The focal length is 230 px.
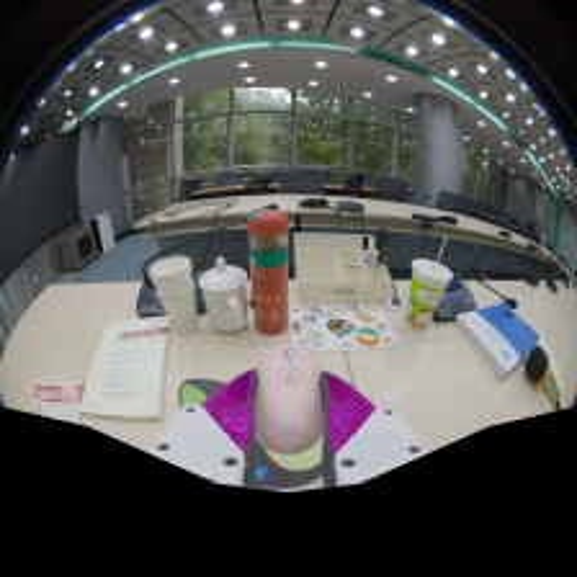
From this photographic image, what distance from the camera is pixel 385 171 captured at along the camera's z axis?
4507 millimetres

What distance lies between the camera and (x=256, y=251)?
13.54 inches

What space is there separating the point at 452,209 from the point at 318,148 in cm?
305.9

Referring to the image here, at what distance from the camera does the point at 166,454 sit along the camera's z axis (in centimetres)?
5.6

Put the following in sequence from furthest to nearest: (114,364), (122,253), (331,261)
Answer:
(122,253) → (331,261) → (114,364)

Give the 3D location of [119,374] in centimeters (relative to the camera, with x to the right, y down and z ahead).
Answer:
(-29.9, 15.4, 28.9)

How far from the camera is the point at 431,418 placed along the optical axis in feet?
0.79

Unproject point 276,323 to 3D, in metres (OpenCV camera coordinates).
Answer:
(-0.022, 0.064, 0.406)

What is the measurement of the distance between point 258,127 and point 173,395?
16.500ft

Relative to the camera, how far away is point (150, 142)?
340.7 centimetres

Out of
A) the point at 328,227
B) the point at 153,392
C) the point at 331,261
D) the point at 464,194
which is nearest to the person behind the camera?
the point at 153,392

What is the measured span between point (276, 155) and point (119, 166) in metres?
3.56

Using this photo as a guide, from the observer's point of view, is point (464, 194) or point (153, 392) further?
point (464, 194)

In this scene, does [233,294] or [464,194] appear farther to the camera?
[464,194]

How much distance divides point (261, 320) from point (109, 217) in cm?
434.4

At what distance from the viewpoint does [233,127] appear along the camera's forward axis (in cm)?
375.3

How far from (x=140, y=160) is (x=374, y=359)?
18.266 ft

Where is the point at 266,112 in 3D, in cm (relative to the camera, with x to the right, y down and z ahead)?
(-46.9, -369.8, 364.0)

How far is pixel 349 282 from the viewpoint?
51.1 cm

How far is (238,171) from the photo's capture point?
13.962 ft

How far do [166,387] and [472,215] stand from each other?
4.28 meters

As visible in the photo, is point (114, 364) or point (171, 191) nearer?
point (114, 364)

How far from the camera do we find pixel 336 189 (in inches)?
118.61
